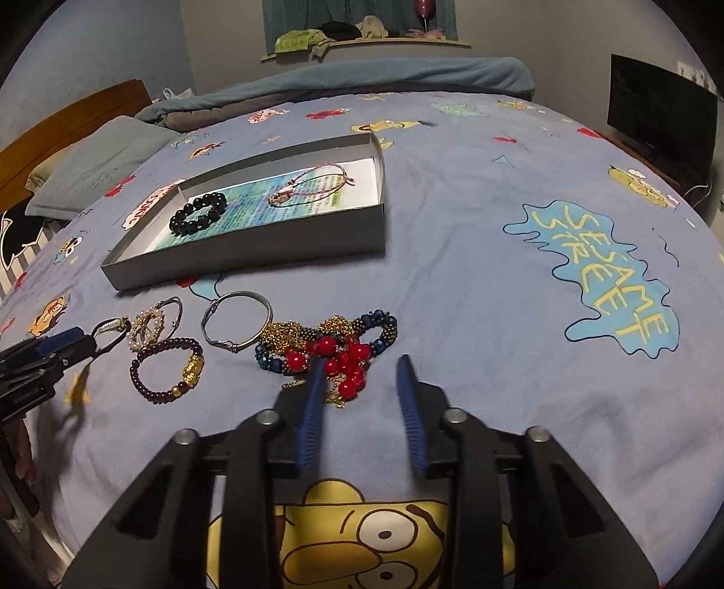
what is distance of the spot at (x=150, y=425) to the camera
About 11.2 cm from the camera.
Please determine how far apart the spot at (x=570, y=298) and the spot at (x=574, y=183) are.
~20.7 cm
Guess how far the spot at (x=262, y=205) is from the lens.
About 27.2 cm from the camera.
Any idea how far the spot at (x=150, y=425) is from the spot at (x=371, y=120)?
Best guess: 59.7 cm.
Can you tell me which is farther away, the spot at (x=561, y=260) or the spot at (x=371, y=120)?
The spot at (x=371, y=120), it's more distant.
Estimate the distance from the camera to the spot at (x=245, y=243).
Depth: 17.8 cm.
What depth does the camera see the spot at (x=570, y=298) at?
It's 13.3 cm away.
